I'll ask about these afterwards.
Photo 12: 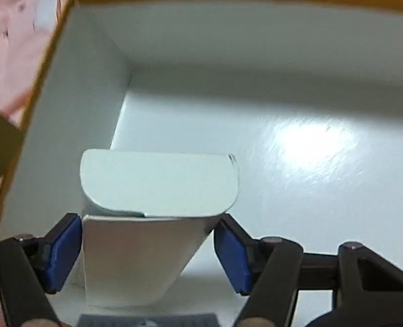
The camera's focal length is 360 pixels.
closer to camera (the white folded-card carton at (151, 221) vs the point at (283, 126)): white folded-card carton at (151, 221)
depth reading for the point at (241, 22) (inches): 9.0
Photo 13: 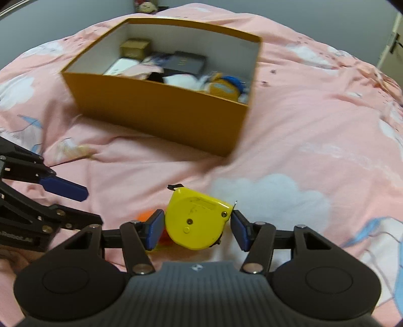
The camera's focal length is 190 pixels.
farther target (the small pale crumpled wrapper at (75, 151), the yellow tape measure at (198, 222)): small pale crumpled wrapper
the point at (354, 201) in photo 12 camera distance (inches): 10.1
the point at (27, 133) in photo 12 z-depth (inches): 8.9
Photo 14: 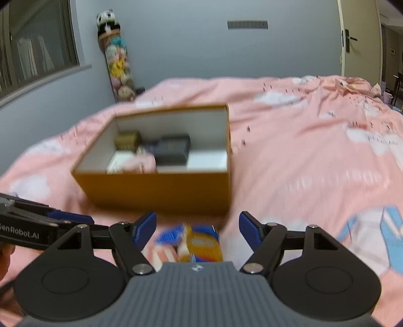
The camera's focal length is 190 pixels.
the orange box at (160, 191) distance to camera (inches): 12.2
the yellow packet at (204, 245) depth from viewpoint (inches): 8.9
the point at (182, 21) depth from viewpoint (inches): 61.0
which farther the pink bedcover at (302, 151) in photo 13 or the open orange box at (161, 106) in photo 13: open orange box
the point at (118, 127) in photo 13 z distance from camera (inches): 11.6
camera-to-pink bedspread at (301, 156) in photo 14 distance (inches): 10.2
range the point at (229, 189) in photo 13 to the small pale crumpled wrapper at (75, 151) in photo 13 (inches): 9.5
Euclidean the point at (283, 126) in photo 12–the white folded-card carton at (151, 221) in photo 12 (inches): 7.8
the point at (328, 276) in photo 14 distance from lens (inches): 1.8
